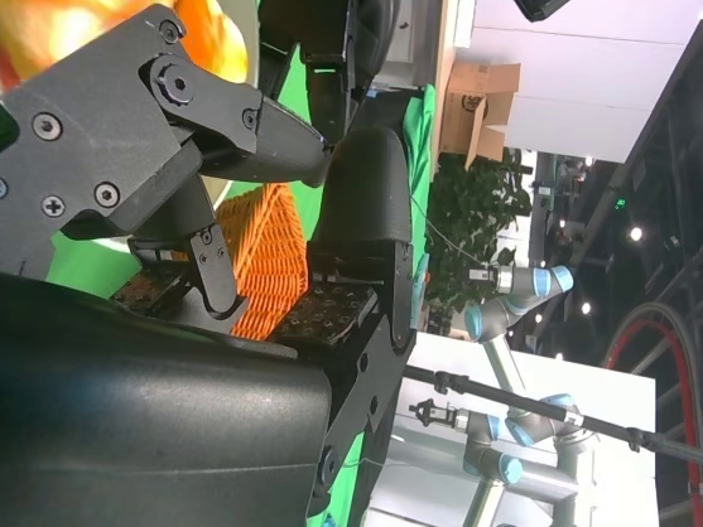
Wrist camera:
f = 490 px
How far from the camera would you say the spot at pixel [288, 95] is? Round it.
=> 24 in
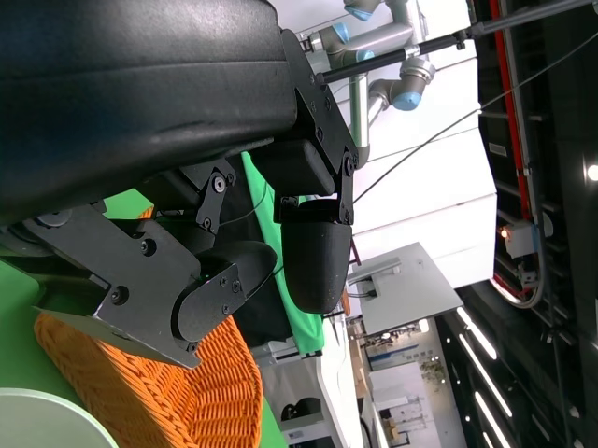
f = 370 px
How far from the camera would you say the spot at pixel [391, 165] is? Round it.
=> 78 in
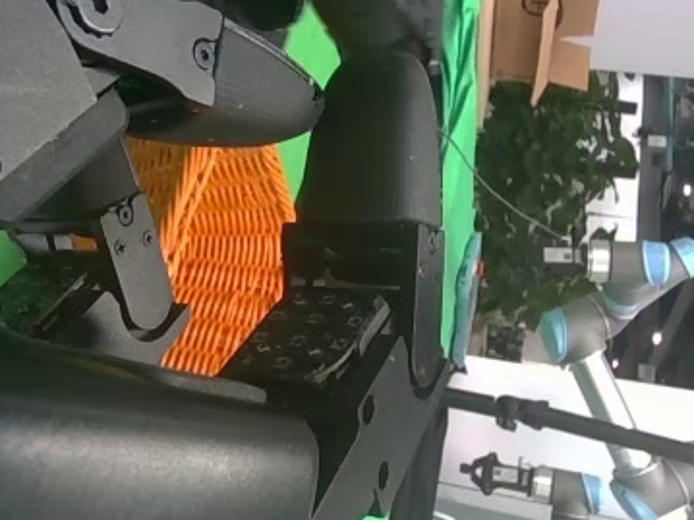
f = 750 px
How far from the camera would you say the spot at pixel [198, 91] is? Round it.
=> 6 in
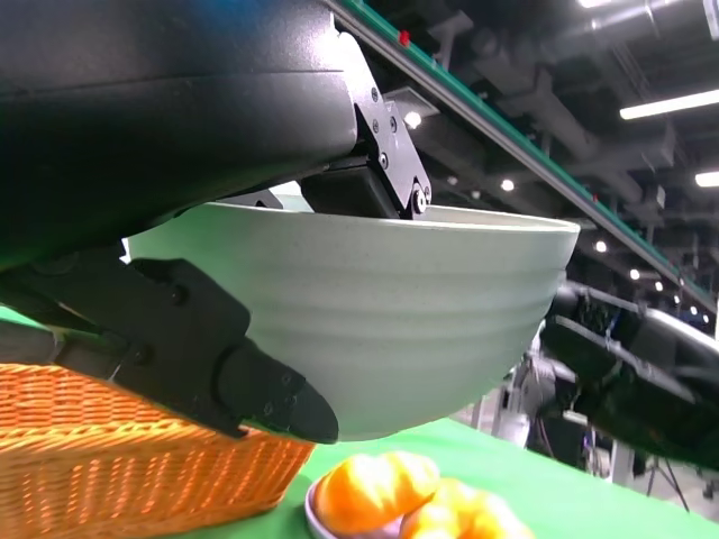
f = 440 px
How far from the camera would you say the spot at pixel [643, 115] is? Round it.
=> 156 in
